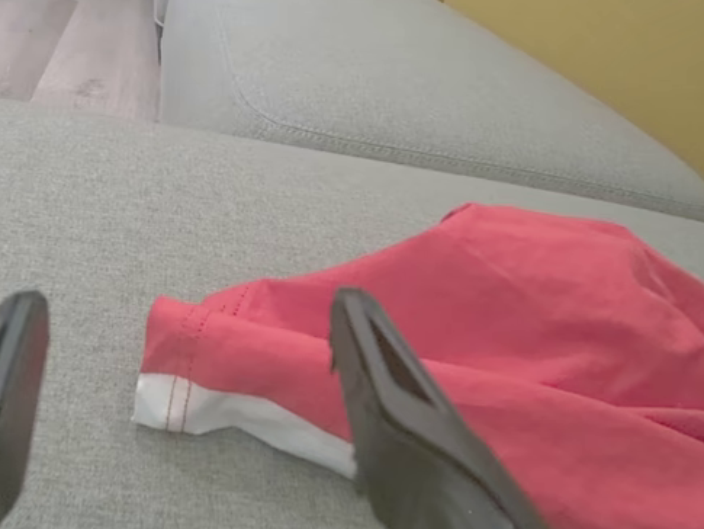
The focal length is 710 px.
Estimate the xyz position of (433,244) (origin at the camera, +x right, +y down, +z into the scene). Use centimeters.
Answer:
(2.6, -0.7, 24.9)

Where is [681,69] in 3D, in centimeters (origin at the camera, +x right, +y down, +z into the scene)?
(40.1, -24.4, 98.8)

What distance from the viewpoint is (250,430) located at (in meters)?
0.227

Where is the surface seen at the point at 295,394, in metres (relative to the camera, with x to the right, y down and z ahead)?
(-0.017, 0.039, 0.214)

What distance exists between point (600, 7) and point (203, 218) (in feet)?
3.281

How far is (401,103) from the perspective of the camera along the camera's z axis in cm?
73.1

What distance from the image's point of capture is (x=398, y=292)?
248 mm

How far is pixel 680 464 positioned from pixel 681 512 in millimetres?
14

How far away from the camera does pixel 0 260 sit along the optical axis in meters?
0.259

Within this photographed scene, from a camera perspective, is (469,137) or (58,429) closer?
(58,429)

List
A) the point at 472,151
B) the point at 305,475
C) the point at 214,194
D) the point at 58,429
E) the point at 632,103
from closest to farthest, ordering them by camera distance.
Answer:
the point at 58,429 → the point at 305,475 → the point at 214,194 → the point at 472,151 → the point at 632,103

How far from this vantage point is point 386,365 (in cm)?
9.7

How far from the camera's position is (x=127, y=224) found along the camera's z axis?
311 mm

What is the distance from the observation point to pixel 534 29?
1.324m

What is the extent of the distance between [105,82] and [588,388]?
1.524 m

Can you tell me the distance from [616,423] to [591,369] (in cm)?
2.0

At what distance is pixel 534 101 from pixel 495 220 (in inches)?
24.71

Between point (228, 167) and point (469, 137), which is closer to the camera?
point (228, 167)

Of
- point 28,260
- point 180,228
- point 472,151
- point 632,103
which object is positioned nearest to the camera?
point 28,260

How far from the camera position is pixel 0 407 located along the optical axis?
0.075 metres

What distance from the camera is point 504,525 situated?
2.96 inches

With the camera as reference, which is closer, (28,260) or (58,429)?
(58,429)

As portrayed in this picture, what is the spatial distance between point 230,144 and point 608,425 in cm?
29.1
